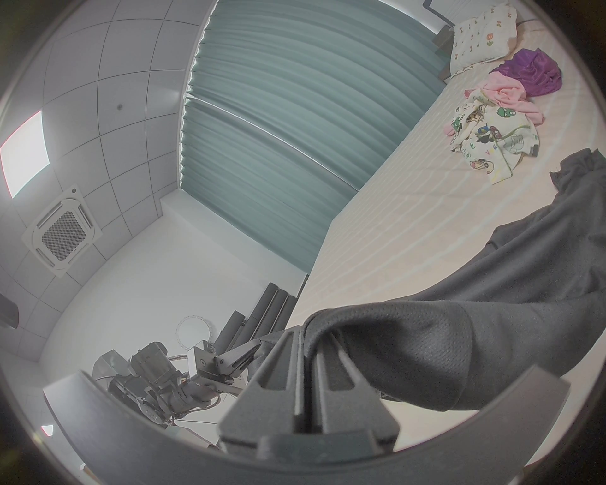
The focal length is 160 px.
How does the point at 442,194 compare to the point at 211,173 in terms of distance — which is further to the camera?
the point at 211,173

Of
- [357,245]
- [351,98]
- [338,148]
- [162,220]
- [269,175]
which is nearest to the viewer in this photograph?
[357,245]

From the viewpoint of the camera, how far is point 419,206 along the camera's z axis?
0.411 metres

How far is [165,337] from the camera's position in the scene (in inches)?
62.34

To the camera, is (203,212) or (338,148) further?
(203,212)

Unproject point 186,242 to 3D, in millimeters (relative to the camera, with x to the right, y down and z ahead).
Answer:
(-1943, -6, 2389)

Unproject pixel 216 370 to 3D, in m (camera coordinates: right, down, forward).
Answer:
(-0.124, 0.185, 0.183)

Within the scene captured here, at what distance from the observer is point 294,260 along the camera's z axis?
274.1 centimetres

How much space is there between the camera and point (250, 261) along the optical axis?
2461 mm

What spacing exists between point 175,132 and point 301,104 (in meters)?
1.931

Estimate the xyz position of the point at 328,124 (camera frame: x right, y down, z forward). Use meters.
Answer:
(0.241, -1.100, 1.311)

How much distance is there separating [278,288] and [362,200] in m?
1.884

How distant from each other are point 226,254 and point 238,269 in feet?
0.995

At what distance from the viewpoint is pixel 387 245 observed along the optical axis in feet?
1.541

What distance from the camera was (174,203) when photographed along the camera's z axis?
232.1 centimetres

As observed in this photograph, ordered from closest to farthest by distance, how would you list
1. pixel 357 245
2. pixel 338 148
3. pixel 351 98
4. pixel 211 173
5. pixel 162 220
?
pixel 357 245, pixel 351 98, pixel 338 148, pixel 211 173, pixel 162 220

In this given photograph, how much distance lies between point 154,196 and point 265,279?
91.43 inches

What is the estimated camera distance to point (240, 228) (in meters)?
2.637

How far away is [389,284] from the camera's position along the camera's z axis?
365mm

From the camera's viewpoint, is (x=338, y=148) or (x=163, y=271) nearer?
(x=338, y=148)

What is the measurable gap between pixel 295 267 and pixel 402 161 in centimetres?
230.9

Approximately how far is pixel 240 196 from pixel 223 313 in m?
1.716

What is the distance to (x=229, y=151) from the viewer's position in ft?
5.924
